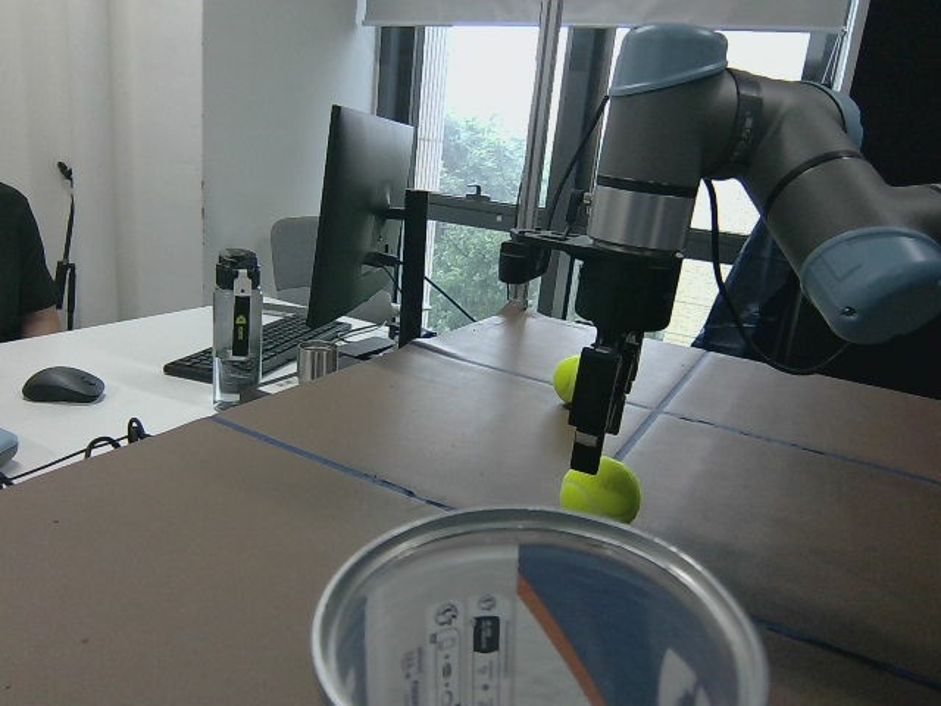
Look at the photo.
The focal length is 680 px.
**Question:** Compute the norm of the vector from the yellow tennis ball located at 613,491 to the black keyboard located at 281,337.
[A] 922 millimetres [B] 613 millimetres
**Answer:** A

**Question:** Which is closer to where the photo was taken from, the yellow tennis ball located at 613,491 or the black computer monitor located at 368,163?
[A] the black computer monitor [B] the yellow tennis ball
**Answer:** B

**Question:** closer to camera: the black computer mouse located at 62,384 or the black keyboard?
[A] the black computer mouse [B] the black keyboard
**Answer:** A

